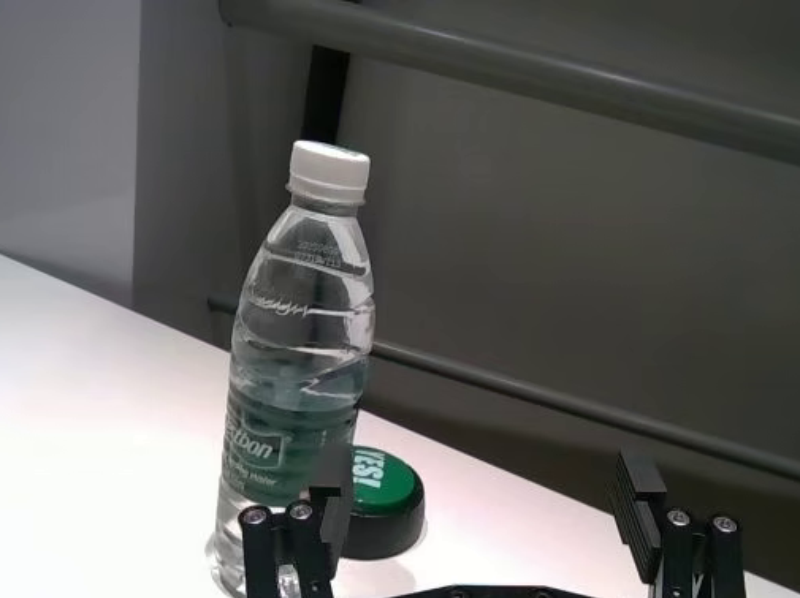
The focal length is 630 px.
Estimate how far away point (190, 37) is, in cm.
59.1
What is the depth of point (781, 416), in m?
0.88
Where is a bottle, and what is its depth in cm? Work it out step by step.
Position in the image: (306, 309)
Endpoints: (231, 362), (363, 385)
Span in pixels = √((363 − 231)² + (385 − 362)²) = 134 px
Physical span ≈ 5.3 cm
Distance = focal length × physical span / span in pixels = 630 × 5.3 / 134 = 24.9 cm
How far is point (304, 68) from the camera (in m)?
0.85
